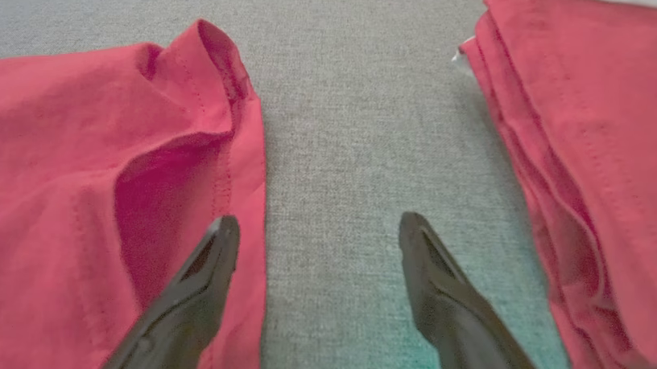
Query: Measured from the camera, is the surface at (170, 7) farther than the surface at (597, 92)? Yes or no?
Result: yes
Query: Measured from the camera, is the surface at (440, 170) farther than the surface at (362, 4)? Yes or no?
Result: no
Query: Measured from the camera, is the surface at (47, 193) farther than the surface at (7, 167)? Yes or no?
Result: no
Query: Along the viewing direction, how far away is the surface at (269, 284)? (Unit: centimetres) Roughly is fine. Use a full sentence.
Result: The distance from the camera to the surface at (269, 284) is 11cm.
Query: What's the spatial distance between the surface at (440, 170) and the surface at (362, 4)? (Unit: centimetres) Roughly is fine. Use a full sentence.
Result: The straight-line distance between the surface at (440, 170) and the surface at (362, 4) is 14cm.
